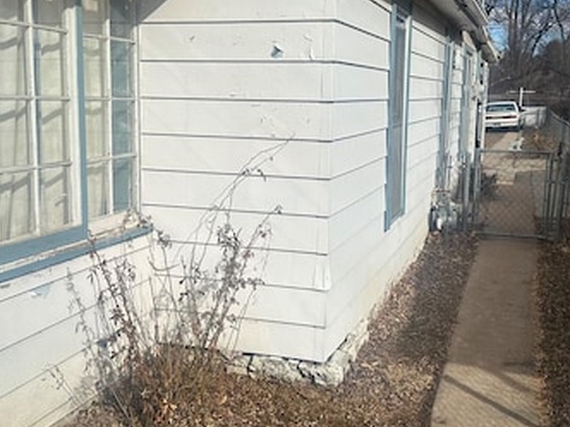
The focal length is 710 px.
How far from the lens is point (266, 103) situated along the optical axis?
4129mm

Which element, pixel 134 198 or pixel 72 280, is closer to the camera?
pixel 72 280

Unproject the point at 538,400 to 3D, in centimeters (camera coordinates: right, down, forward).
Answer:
(155, 115, 441)

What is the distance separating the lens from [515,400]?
4411 millimetres

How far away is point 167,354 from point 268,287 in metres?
0.78

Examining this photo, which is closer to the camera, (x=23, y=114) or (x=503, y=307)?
(x=23, y=114)

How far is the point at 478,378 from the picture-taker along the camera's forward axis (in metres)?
4.75

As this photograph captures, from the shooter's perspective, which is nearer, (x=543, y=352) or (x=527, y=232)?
(x=543, y=352)

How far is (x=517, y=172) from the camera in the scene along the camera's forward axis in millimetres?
18511

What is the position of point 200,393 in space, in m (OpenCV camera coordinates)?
(-0.47, 1.00, 3.91)

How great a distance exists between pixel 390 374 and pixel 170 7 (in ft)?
8.98

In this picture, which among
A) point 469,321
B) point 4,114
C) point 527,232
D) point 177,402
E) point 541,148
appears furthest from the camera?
point 541,148

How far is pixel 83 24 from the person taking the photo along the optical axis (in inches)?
149

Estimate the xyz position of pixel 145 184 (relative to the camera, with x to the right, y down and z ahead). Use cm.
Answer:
(-88, -18, 441)

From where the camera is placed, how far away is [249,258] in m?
4.34

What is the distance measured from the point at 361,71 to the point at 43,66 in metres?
2.12

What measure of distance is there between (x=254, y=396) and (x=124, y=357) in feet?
2.65

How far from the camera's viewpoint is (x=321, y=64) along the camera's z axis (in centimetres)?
401

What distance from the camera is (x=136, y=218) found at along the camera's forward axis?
435 centimetres

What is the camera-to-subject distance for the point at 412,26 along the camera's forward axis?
6852 millimetres

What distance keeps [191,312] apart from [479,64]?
12878mm

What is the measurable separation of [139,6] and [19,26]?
110cm

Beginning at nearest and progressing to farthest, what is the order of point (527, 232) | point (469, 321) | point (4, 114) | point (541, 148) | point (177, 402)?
point (4, 114)
point (177, 402)
point (469, 321)
point (527, 232)
point (541, 148)
